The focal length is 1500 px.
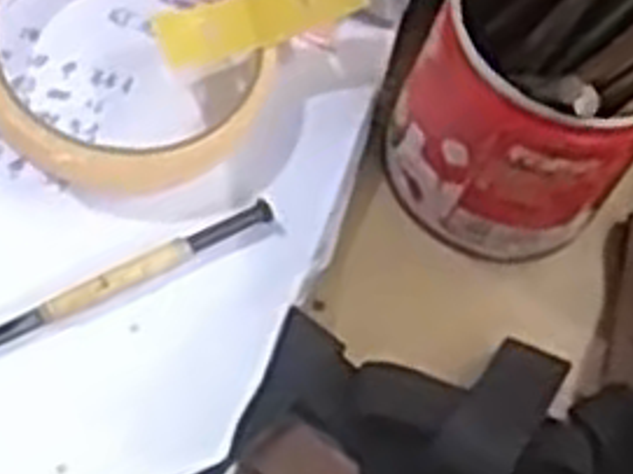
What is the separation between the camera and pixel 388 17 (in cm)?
45.9

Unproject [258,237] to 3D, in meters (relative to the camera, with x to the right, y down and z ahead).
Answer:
(-0.016, 0.000, 0.414)

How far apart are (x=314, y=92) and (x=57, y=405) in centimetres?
12.6

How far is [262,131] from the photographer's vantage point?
1.418 ft

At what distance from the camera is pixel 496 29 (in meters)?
0.433

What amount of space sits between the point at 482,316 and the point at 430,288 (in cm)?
1.6

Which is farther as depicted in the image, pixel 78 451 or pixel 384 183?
pixel 384 183

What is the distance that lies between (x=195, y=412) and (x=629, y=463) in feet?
0.365

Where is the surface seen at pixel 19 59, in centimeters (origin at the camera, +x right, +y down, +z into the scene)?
(-8.6, -5.1, 42.6)

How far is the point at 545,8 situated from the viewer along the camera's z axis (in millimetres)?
425

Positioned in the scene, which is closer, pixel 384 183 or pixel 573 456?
pixel 573 456

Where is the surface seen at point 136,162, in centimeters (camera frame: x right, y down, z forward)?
(-5.0, -2.1, 41.3)

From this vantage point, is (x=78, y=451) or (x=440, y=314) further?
(x=440, y=314)

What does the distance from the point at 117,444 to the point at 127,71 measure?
11.7 cm

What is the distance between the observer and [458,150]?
410 mm

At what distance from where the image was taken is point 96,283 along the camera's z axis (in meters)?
0.396

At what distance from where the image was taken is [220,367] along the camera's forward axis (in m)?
0.388

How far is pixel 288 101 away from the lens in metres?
0.442

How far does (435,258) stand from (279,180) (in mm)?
51

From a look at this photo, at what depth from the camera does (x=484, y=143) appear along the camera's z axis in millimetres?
402

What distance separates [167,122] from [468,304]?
0.099m
